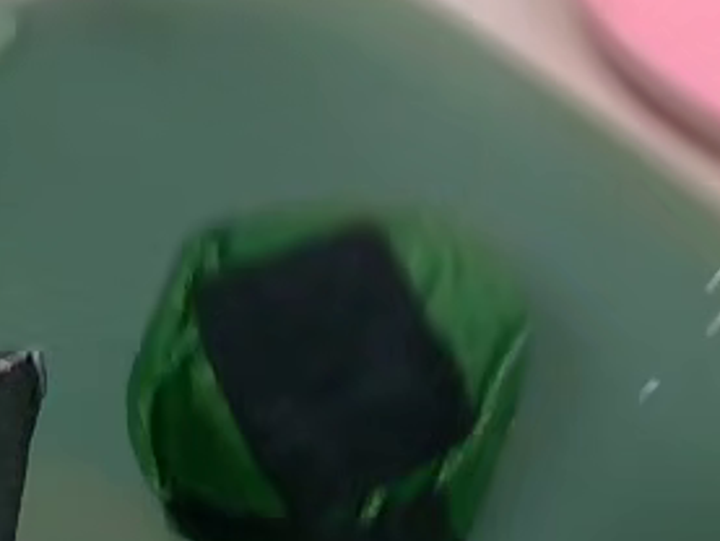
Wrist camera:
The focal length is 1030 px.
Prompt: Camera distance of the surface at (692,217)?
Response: The camera is 21.6 centimetres from the surface at (692,217).

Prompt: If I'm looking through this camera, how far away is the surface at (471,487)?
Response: The camera is 14.9 centimetres from the surface at (471,487).

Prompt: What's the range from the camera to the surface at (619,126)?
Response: About 23.4 centimetres.

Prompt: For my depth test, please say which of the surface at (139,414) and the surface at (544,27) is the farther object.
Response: The surface at (544,27).

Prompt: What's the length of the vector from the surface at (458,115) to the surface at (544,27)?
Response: It's about 4.1 centimetres.

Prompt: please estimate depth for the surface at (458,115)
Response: Looks like 23.8 centimetres.

